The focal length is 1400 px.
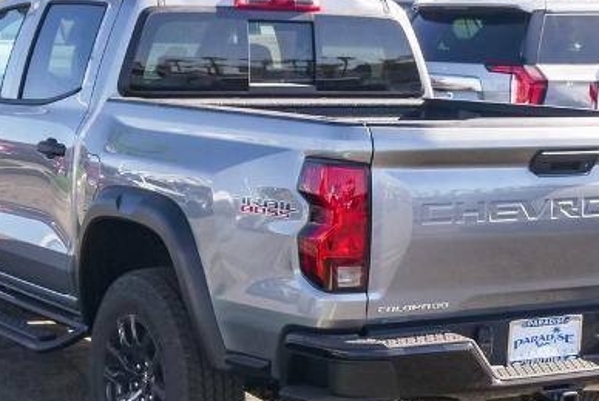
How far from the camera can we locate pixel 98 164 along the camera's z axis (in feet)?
18.6

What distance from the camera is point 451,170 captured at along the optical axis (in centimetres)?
462

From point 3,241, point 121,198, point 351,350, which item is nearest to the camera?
point 351,350

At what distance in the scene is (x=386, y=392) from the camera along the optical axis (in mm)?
4548

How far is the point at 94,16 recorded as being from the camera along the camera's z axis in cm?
618

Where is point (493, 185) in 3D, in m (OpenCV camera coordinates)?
(0.65, -0.05, 4.69)

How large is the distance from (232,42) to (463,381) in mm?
2225

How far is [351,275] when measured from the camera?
4.51 meters

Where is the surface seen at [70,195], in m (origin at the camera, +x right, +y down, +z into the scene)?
(-0.97, -0.02, 5.91)

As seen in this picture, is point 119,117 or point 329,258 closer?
point 329,258

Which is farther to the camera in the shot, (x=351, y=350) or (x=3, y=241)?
(x=3, y=241)

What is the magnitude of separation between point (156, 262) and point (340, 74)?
4.89 feet

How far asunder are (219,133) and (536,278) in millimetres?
1236

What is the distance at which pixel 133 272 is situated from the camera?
5.43m

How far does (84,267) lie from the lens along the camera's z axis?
5.82 meters

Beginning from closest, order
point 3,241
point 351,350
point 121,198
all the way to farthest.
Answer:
1. point 351,350
2. point 121,198
3. point 3,241

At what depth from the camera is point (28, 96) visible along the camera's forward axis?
646 cm

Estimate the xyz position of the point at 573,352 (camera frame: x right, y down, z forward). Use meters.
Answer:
(0.98, 0.54, 5.01)

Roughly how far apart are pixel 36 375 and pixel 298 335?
283cm

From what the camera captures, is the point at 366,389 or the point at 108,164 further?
the point at 108,164

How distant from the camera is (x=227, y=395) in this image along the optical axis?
505 centimetres

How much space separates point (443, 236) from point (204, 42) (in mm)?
1954

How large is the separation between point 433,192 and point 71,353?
350 cm
